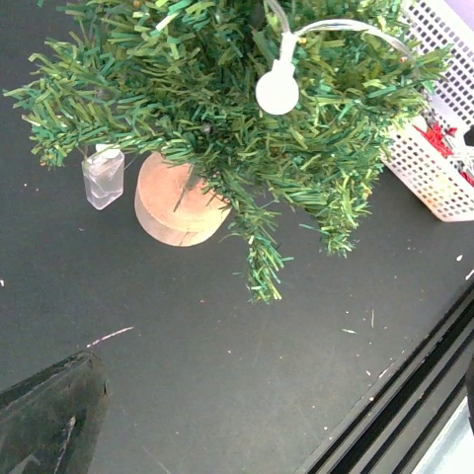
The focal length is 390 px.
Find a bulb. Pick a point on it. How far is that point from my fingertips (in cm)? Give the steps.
Where the fingertips would meet: at (289, 373), depth ≈ 9.6 cm
Bulb: at (277, 88), depth ≈ 14.1 cm
Forward = object depth - fingertip depth = 14.1 - 9.6 = 4.5 cm
Right of the fingertips ≈ -0.4 cm
Down from the fingertips ≈ -8.8 cm
Total distance = √(forward² + right² + down²) = √(4.5² + (-0.4)² + (-8.8)²) = 9.9 cm
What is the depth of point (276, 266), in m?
0.249
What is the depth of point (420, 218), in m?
0.563
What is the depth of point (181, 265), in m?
0.401
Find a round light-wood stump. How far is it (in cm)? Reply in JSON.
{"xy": [188, 226], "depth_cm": 37.0}
